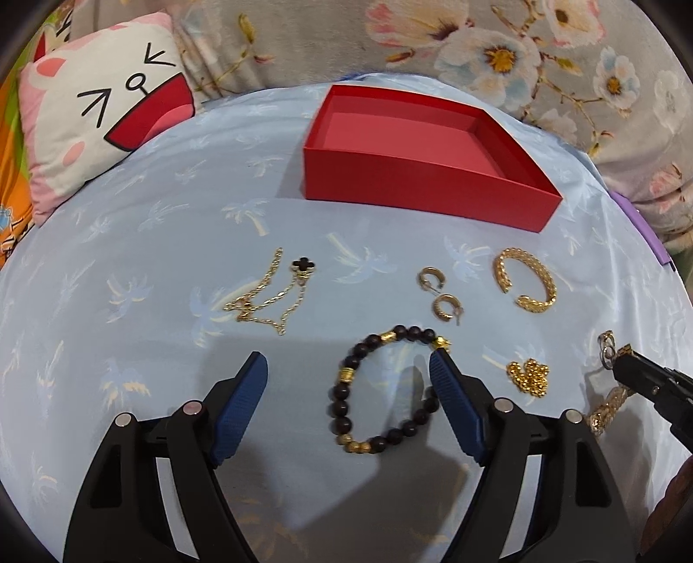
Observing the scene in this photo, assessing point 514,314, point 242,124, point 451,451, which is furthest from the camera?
point 242,124

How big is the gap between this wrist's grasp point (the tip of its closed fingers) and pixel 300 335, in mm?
26

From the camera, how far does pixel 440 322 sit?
0.486 ft

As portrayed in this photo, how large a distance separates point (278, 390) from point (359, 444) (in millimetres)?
46

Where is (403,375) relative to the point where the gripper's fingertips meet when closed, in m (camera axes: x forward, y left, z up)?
(-0.004, -0.028, -0.013)

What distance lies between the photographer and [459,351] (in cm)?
13.7

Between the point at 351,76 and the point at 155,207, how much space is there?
431mm

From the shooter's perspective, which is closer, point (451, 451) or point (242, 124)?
point (451, 451)

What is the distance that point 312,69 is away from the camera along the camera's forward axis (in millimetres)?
392

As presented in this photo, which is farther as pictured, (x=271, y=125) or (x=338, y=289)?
(x=271, y=125)

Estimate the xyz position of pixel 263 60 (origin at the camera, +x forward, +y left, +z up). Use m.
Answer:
(0.362, 0.159, 0.423)

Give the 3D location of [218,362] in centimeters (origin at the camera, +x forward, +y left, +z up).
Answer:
(12.2, 6.6, -4.2)

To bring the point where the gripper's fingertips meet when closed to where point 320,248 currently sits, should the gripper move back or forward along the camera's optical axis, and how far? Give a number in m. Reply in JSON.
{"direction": "forward", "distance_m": 0.049}

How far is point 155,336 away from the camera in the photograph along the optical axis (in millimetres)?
124

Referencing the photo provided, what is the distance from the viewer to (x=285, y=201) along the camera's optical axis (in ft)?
0.695

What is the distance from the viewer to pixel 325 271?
166 millimetres

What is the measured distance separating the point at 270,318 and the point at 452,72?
0.538 m

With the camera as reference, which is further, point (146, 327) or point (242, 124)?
point (242, 124)

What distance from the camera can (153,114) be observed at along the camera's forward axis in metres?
0.279

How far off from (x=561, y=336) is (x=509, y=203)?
0.401 feet

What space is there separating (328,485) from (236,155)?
1.053 ft

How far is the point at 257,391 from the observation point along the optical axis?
10.1cm

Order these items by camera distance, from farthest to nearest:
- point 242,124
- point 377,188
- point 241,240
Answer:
point 242,124
point 377,188
point 241,240

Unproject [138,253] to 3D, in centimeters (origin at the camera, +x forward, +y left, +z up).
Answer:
(16.3, 16.6, 2.2)

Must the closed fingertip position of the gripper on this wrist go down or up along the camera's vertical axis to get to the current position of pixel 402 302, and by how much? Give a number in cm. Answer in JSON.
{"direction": "up", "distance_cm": 2.2}

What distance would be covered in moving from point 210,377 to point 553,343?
0.706 ft

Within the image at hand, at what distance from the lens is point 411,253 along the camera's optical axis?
0.602ft
